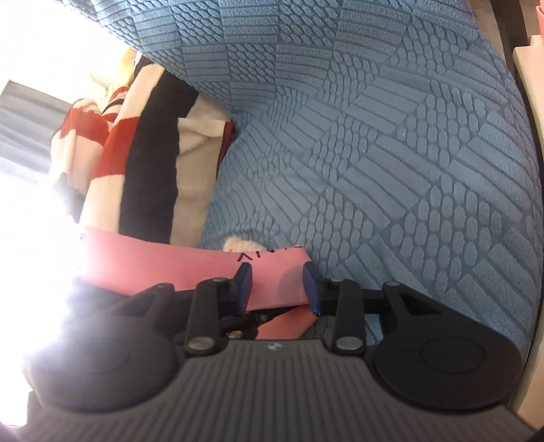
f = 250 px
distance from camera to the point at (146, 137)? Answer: 0.300 m.
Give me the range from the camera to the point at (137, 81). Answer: 0.334 m.
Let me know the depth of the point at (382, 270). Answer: 0.142 m.
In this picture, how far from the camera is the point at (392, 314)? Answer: 0.066 m.
